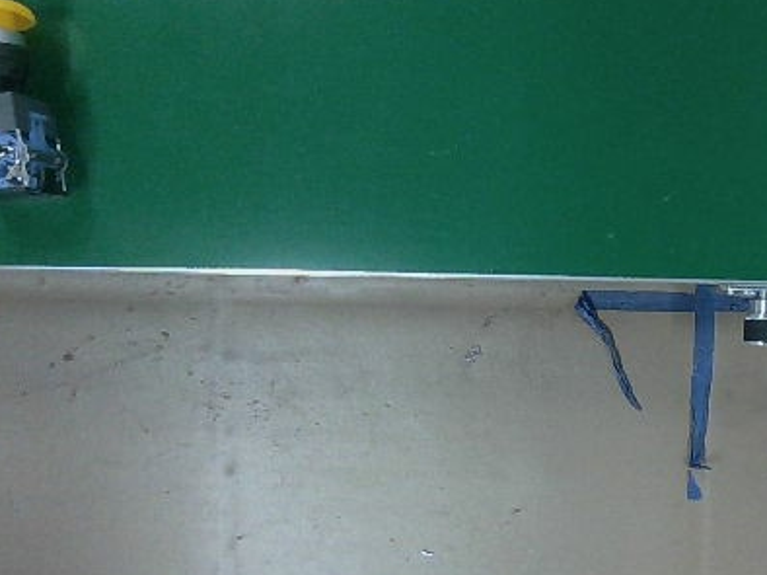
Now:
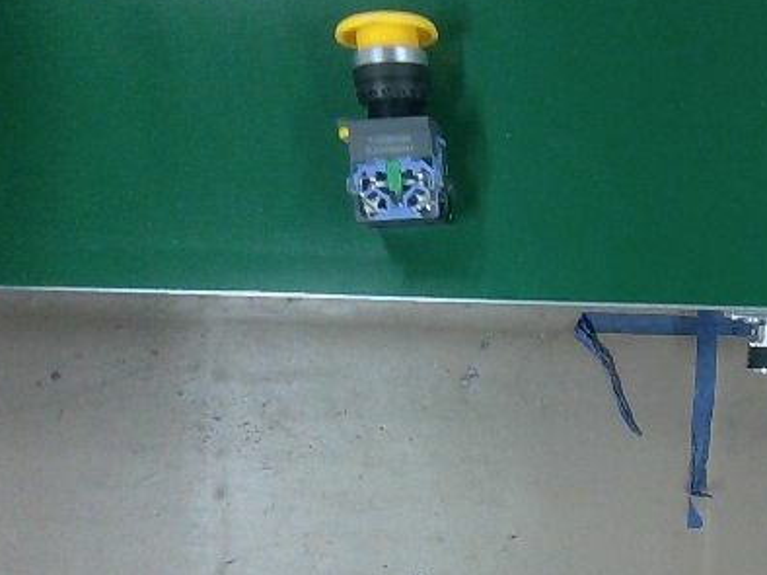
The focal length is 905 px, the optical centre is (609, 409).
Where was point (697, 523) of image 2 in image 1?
[697, 495]
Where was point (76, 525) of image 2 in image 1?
[90, 502]
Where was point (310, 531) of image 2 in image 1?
[319, 506]
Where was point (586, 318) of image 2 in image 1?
[587, 296]
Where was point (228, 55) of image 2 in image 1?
[237, 38]
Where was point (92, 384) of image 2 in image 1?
[104, 365]
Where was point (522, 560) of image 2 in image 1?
[526, 533]
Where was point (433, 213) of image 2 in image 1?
moved
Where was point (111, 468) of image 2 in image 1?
[124, 447]
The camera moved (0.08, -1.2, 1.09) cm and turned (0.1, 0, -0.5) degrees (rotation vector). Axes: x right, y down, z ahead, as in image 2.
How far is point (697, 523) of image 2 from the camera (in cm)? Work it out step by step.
Same point in image 1: (697, 495)
Lens distortion: small
Without the rotation = (697, 495) rotated by (-0.1, 0, 0.5) degrees = (696, 497)
Parallax in y = 497 - 523 = -26 px
Pixels from centre = 497 - 409 = 88 px
Depth = (focal length * move down - pixels from centre * move ahead) / parallax = (905 * (-1.2) - 88 * 1.09) / (-26) = (-1086 - 95.92) / (-26) = -1181.92 / (-26) = 45.5 cm
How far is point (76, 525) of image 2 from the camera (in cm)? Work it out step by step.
Same point in image 1: (90, 502)
Lens distortion: small
Without the rotation = (90, 502) rotated by (-0.1, 0, 0.5) degrees = (89, 499)
Parallax in y = 499 - 525 = -26 px
Pixels from centre = 499 - 409 = 90 px
Depth = (focal length * move down - pixels from centre * move ahead) / parallax = (905 * (-1.2) - 90 * 1.09) / (-26) = (-1086 - 98.1) / (-26) = -1184.1 / (-26) = 45.5 cm
